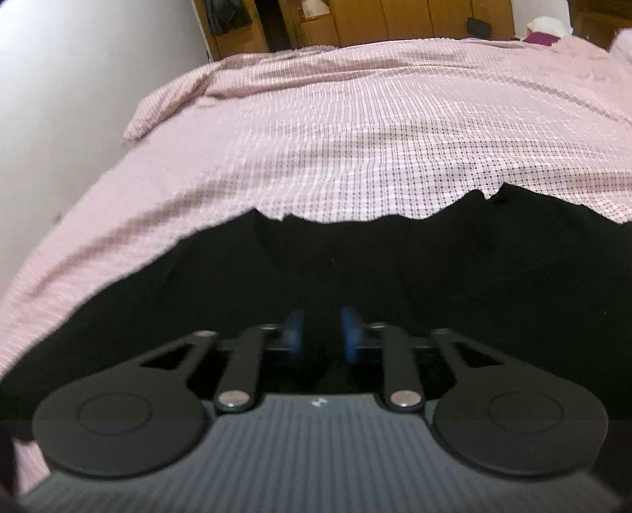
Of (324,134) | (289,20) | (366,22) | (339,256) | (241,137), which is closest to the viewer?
(339,256)

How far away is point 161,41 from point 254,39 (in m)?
0.886

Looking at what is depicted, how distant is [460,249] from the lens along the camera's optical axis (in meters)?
0.186

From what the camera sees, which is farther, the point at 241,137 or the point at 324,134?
the point at 241,137

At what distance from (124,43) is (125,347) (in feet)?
8.035

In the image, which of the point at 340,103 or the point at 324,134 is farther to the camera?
the point at 340,103

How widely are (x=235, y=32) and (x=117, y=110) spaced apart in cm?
147.3

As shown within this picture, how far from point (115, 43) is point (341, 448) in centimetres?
249.9

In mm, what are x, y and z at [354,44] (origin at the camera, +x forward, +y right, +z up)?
(2044, 283, 1705)

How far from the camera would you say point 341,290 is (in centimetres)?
18.8

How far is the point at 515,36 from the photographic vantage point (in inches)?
63.69

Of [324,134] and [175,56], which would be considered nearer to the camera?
[324,134]

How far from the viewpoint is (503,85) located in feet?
1.418

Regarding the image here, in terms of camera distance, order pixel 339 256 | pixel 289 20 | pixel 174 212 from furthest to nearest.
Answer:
pixel 289 20
pixel 174 212
pixel 339 256

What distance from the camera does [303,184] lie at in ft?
0.967

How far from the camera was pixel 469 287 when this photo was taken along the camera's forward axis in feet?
0.536

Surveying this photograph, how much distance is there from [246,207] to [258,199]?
0.016 meters

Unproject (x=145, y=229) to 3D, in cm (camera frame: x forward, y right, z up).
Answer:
(30.6, -20.8, 2.0)

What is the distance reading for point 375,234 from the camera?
8.61 inches

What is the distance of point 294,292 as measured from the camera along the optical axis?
194 millimetres

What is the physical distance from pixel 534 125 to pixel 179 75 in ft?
9.282

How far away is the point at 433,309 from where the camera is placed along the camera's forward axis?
160 mm

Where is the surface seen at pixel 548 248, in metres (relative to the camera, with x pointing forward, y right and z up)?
(0.162, 0.160, -0.001)
